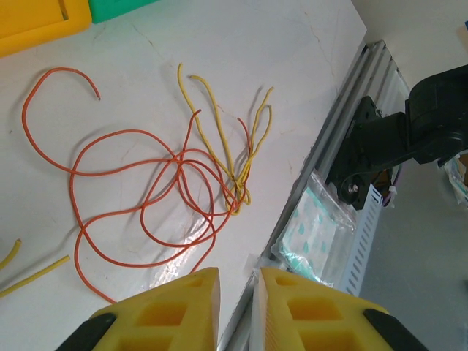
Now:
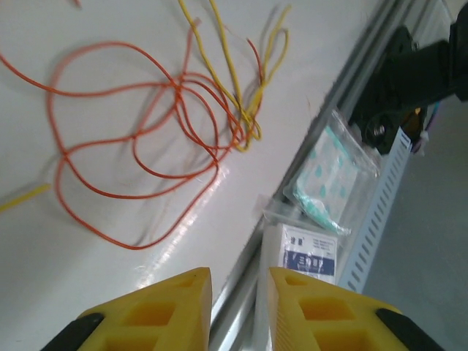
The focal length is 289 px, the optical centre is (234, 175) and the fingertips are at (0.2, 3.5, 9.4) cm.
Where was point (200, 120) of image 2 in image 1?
[198, 189]
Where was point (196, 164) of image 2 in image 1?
[194, 229]
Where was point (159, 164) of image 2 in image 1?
[162, 230]
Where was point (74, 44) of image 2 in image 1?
[94, 131]
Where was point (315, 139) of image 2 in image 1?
[297, 199]
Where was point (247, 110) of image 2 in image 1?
[238, 178]
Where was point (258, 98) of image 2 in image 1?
[247, 167]
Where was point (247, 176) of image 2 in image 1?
[238, 237]
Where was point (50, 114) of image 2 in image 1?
[71, 192]
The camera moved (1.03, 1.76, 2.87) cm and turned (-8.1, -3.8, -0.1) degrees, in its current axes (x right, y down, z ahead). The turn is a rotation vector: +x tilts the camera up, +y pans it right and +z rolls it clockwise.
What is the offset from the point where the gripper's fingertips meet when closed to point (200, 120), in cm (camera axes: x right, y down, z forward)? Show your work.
Same point in image 1: (198, 189)
Lens distortion: small
Without the rotation = (198, 189) rotated by (8.1, 3.8, 0.1) degrees = (217, 148)
Shift in y = 148 - 120 = 28 px
Pixels from centre = 148 - 175 = -27 px
Depth = (focal length × move down - pixels from centre × move ahead) / shift = (289 × 1.76 - (-27) × 2.87) / 28 = (508.64 - (-77.49)) / 28 = 586.13 / 28 = 20.9 cm
Right of the camera = (x - centre x) × depth / focal length = (200 - 234) × 20.9 / 289 = -2.5 cm
Down from the camera = (y - centre y) × depth / focal length = (120 - 175) × 20.9 / 289 = -4.0 cm
Offset = (right, down, depth) - fingertips = (-2.5, -4.0, 20.9) - (0.2, 3.5, 9.4) = (-2.7, -7.5, 11.5) cm
Is that point where the fingertips would close? no
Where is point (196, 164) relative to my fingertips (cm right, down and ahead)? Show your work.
Same point in image 1: (194, 229)
Lens distortion: small
Without the rotation = (194, 229) rotated by (8.1, 3.8, 0.1) degrees = (214, 187)
Shift in y = 187 - 164 = 23 px
Pixels from centre = 187 - 175 = 12 px
Depth = (focal length × move down - pixels from centre × move ahead) / shift = (289 × 1.76 - 12 × 2.87) / 23 = (508.64 - 34.44) / 23 = 474.2 / 23 = 20.6 cm
Right of the camera = (x - centre x) × depth / focal length = (196 - 234) × 20.6 / 289 = -2.7 cm
Down from the camera = (y - centre y) × depth / focal length = (164 - 175) × 20.6 / 289 = -0.8 cm
Offset = (right, down, depth) - fingertips = (-2.7, -0.8, 20.6) - (0.2, 3.5, 9.4) = (-2.9, -4.3, 11.2) cm
Is that point where the fingertips would close? no
